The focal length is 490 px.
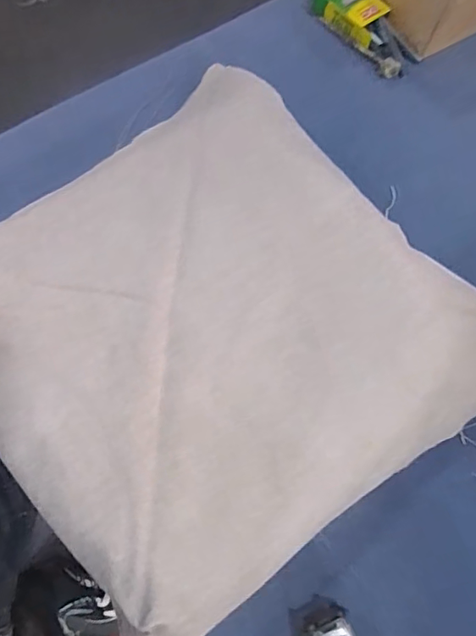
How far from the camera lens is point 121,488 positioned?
47.2cm

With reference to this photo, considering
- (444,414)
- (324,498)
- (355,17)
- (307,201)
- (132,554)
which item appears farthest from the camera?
(355,17)

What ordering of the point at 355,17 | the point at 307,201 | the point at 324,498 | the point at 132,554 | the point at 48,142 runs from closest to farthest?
the point at 132,554 → the point at 324,498 → the point at 307,201 → the point at 48,142 → the point at 355,17

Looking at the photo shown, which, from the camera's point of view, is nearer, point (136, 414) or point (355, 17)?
point (136, 414)

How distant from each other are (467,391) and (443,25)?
1.931ft

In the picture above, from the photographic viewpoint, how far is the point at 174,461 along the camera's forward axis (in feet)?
1.595

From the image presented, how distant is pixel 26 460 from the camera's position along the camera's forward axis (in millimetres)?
489

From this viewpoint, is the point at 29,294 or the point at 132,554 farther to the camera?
the point at 29,294

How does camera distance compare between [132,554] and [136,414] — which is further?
[136,414]

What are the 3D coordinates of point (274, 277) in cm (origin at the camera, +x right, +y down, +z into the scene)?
(4.1, -4.6, 58.8)

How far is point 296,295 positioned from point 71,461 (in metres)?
0.308

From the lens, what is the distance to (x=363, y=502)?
57.3 cm

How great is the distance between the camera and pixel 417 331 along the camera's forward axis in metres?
0.563

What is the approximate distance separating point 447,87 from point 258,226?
0.460 m

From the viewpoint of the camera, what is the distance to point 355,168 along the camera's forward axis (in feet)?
2.461

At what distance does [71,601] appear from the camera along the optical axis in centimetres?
106.8

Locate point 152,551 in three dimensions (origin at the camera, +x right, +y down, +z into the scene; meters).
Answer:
(-0.082, 0.220, 0.446)

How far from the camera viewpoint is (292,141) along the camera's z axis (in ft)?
2.191

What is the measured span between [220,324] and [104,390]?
0.148 m

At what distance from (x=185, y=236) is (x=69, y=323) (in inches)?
6.90

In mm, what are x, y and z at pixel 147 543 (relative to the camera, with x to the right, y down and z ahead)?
(-86, 213, 450)

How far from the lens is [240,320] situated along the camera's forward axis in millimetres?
563

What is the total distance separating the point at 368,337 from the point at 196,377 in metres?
0.196
